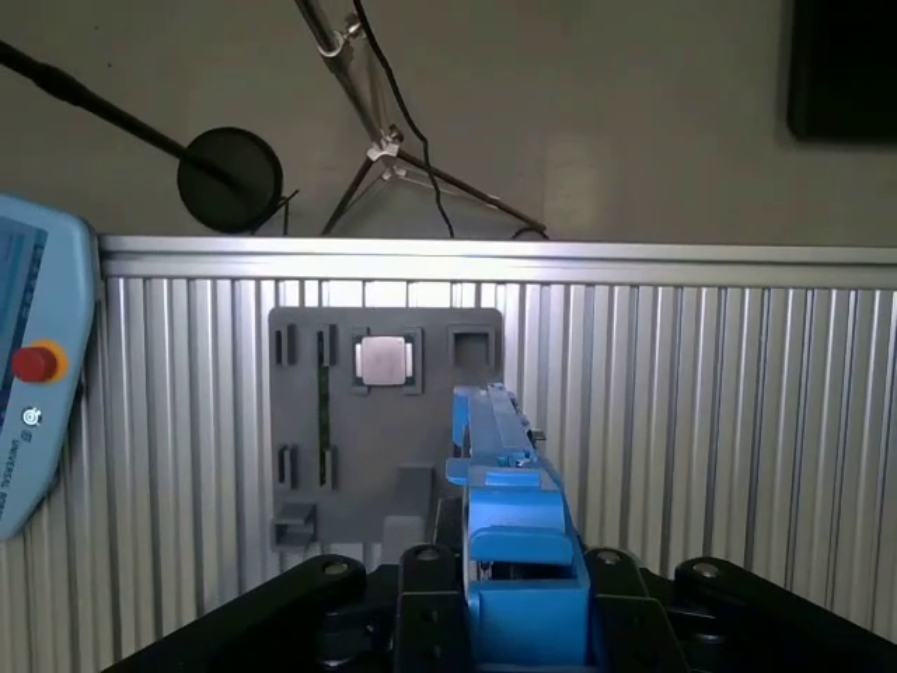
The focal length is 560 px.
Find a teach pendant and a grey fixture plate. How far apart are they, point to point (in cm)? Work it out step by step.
Teach pendant: at (35, 394), depth ≈ 46.5 cm
Grey fixture plate: at (422, 422), depth ≈ 49.1 cm
Offset in the image plane ≈ 32.8 cm
Depth offset = 49.1 - 46.5 = 2.6 cm
Total distance = √(offset in the image plane² + depth offset²) = √(32.8² + 2.6²) = 32.9 cm
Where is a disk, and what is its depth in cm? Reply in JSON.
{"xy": [494, 436], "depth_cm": 16.0}
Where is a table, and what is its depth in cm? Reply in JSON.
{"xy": [701, 422], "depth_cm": 50.3}
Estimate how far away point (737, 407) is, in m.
0.51
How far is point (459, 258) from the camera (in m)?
0.49
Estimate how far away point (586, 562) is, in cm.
11.1
